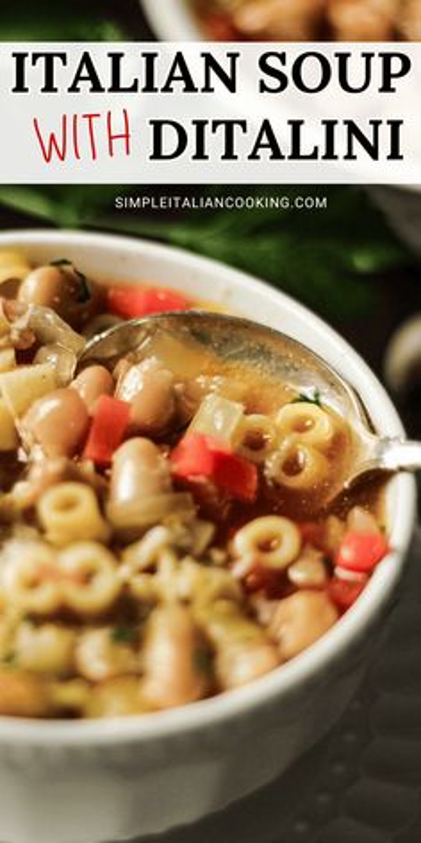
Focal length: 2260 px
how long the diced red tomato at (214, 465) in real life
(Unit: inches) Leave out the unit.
0.6
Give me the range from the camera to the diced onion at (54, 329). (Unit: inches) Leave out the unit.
16.7
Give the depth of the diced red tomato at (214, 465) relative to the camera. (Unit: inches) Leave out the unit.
15.6
